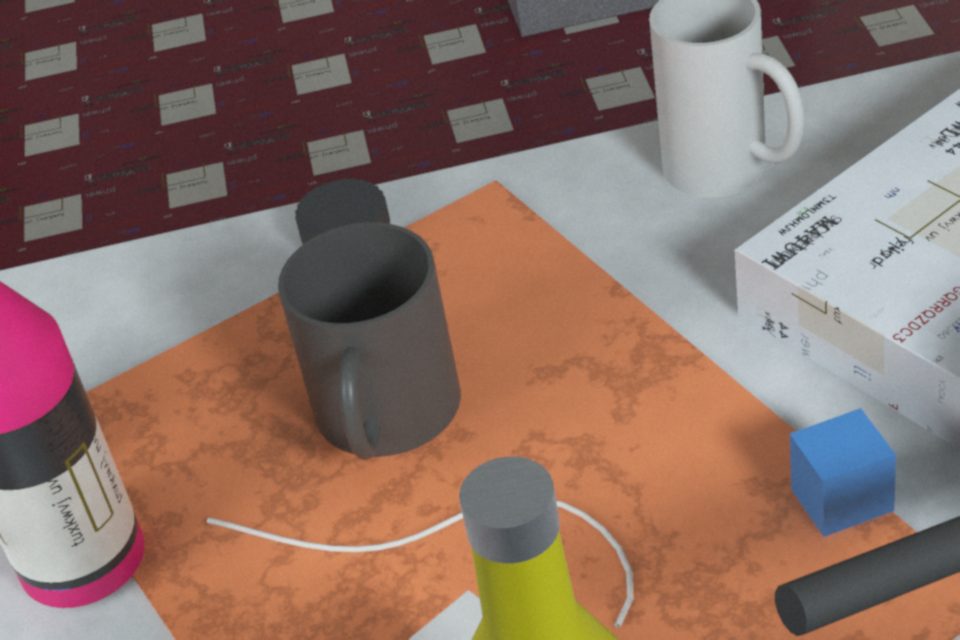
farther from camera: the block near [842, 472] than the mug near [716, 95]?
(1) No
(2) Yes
1
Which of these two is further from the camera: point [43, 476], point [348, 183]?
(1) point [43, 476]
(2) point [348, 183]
2
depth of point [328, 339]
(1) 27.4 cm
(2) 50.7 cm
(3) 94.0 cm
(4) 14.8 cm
3
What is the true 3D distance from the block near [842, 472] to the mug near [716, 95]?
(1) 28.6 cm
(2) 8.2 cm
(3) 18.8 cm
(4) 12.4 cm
1
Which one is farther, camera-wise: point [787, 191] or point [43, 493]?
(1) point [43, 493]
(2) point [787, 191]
2
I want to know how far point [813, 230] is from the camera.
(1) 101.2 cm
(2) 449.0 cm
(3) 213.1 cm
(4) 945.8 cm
1
